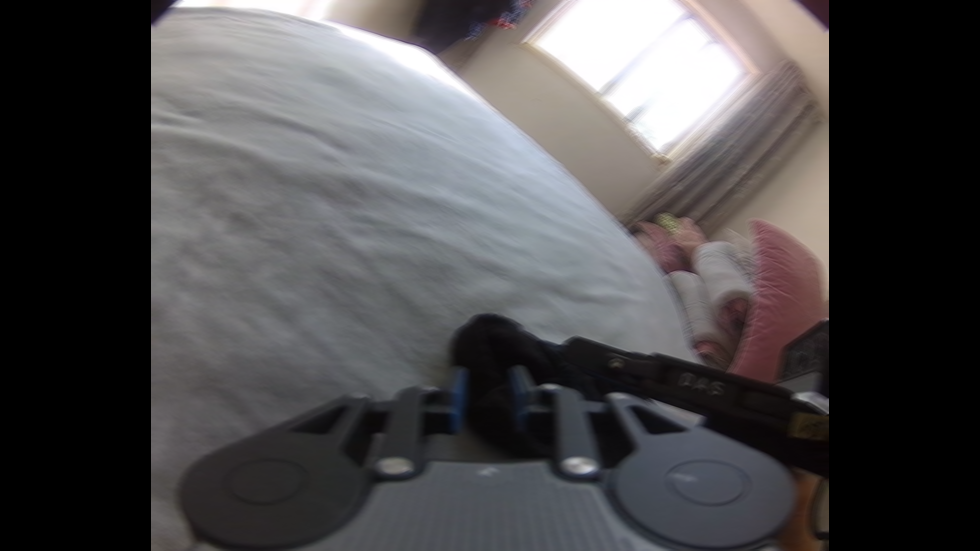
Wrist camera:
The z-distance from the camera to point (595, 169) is 2.07 m.
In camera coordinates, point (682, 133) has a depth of 1.86 m.
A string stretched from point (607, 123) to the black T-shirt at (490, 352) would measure 2.32 m.
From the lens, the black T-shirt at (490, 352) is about 0.18 m away.
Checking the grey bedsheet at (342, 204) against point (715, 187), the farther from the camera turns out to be point (715, 187).
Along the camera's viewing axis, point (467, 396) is 0.16 m out.
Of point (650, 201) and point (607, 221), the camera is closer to point (607, 221).
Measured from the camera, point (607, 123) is 1.91 m away.
